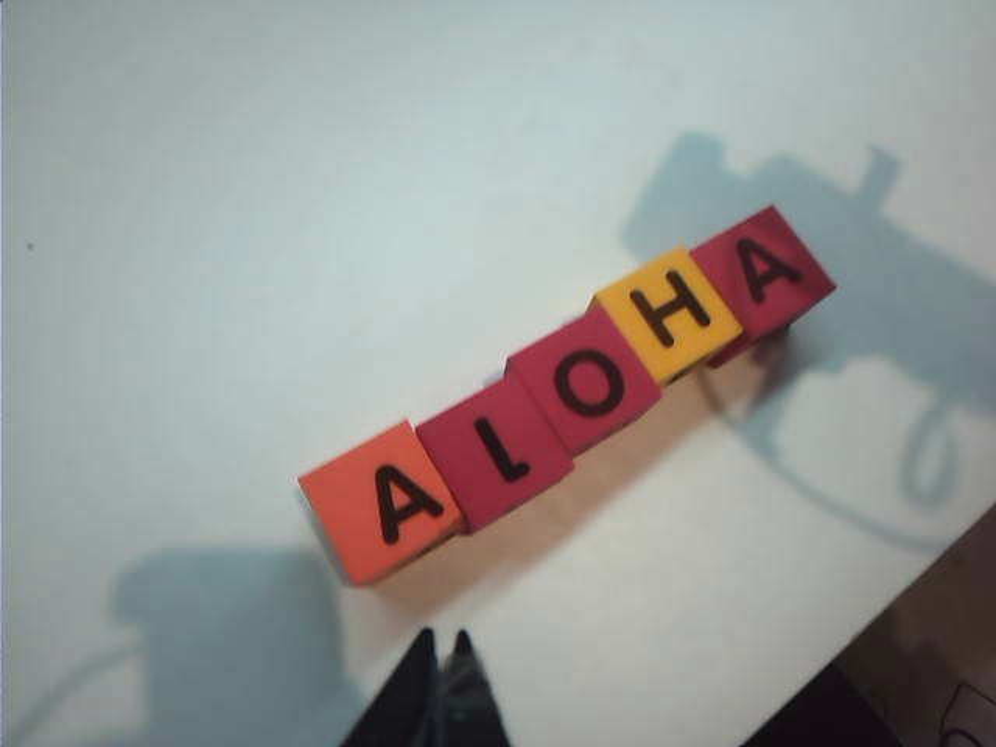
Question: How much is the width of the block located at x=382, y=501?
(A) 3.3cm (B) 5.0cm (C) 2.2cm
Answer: (B) 5.0cm

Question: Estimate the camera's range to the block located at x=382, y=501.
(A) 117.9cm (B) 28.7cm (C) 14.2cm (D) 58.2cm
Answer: (B) 28.7cm

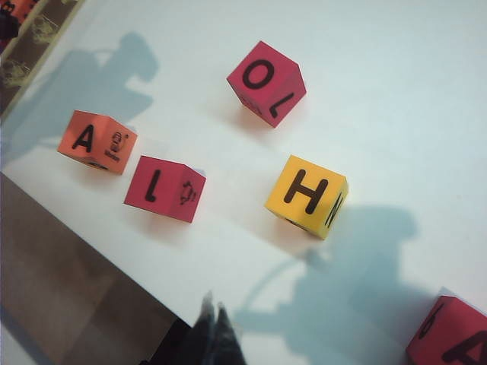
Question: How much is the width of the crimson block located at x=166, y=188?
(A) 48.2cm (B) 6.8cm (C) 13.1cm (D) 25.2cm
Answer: (B) 6.8cm

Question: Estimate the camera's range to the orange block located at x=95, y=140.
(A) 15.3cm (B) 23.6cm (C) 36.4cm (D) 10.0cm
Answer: (C) 36.4cm

